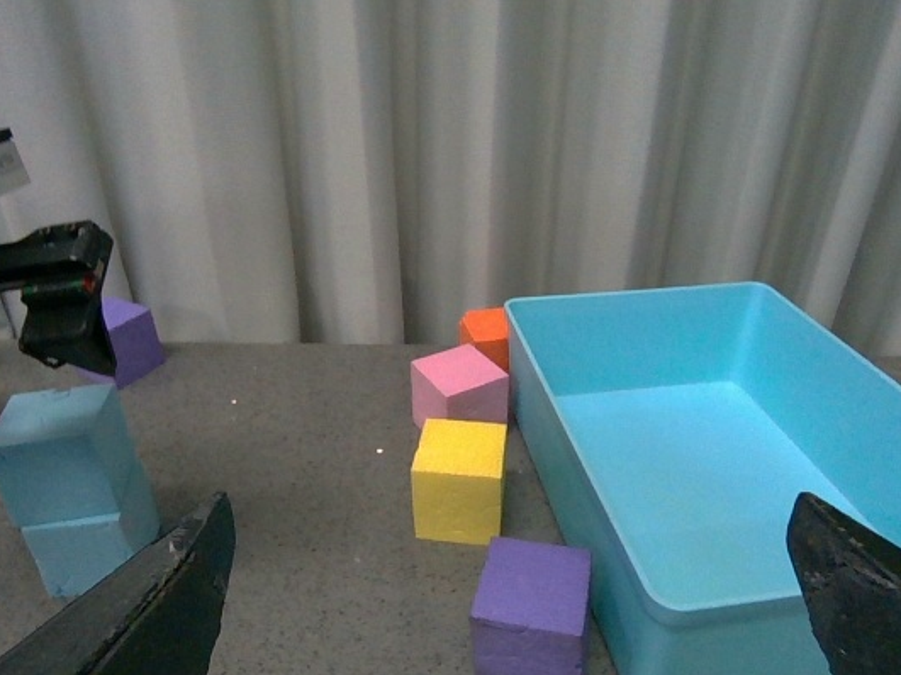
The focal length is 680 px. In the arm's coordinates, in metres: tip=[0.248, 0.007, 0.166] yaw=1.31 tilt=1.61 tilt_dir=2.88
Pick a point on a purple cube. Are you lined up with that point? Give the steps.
Purple cube: at (530, 609)
Where the gripper would land if it went straight down: below the image
Error right in the image ≈ 0.029 m
Error up in the image ≈ 0.165 m
Image right, in the arm's axes = (cos(yaw), sin(yaw)) = (cos(1.31), sin(1.31)) = (0.258, 0.966)
Image up, in the arm's axes = (-sin(yaw), cos(yaw)) = (-0.966, 0.258)
Move = error right · image right + error up · image up = 0.029 · (0.258, 0.966) + 0.165 · (-0.966, 0.258) = (-0.152, 0.071) m
Target = tip + move = (0.248, 0.007) + (-0.152, 0.071) = (0.096, 0.078) m
Distance to move = √((-0.152)² + 0.071²) = 0.168 m
Lined up (within 0.02 m)? 0.168 ≥ 0.02, so no
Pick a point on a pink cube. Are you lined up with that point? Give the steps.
Pink cube: at (458, 384)
Where the gripper would land if it went straight down: below the image
Error right in the image ≈ -0.003 m
Error up in the image ≈ 0.376 m
Image right, in the arm's axes = (cos(yaw), sin(yaw)) = (cos(1.31), sin(1.31)) = (0.258, 0.966)
Image up, in the arm's axes = (-sin(yaw), cos(yaw)) = (-0.966, 0.258)
Move = error right · image right + error up · image up = -0.003 · (0.258, 0.966) + 0.376 · (-0.966, 0.258) = (-0.364, 0.094) m
Target = tip + move = (0.248, 0.007) + (-0.364, 0.094) = (-0.116, 0.101) m
Distance to move = √((-0.364)² + 0.094²) = 0.376 m
Lined up (within 0.02 m)? 0.376 ≥ 0.02, so no
